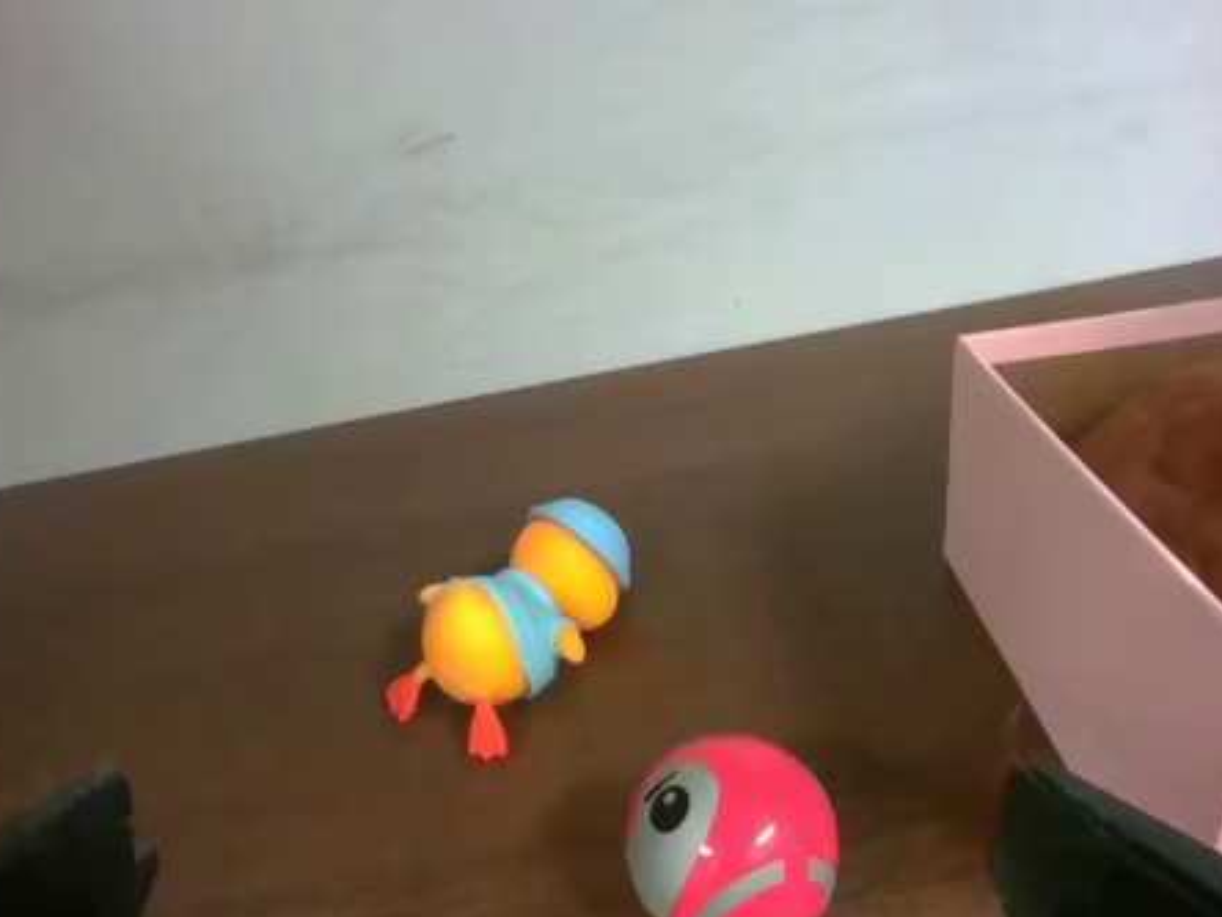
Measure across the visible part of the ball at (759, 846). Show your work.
True size ≈ 5.5 cm
Edge pixels: (628, 846), (838, 846)
Size in the image = 838 − 628 = 210 px
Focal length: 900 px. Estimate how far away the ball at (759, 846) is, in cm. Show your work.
Distance = focal length × true size ÷ size in the image = 900 × 5.5 ÷ 210 = 23.6 cm
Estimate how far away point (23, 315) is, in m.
0.581
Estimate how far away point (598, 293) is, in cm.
60.3
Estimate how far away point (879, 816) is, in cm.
28.2
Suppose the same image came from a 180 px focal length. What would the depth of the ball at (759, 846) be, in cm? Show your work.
Distance = focal length × true size ÷ size in the image = 180 × 5.5 ÷ 210 = 4.7 cm
